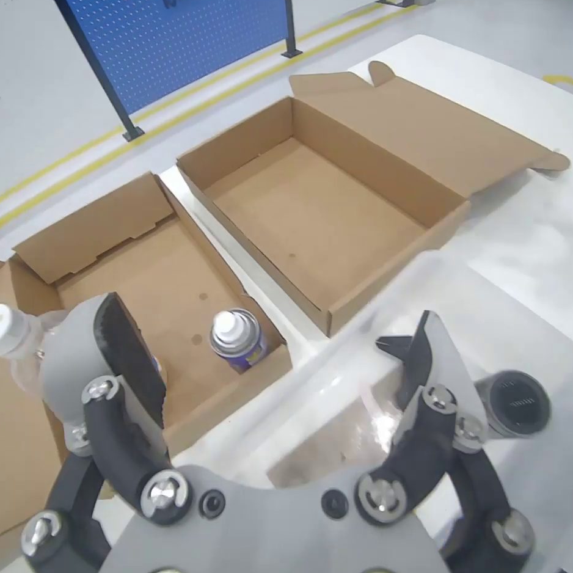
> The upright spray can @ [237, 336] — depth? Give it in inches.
9.0 in
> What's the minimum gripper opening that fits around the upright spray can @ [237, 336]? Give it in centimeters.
4.3 cm
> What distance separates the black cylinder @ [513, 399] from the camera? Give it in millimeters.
215 mm
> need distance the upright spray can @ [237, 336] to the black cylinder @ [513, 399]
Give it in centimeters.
21.8 cm
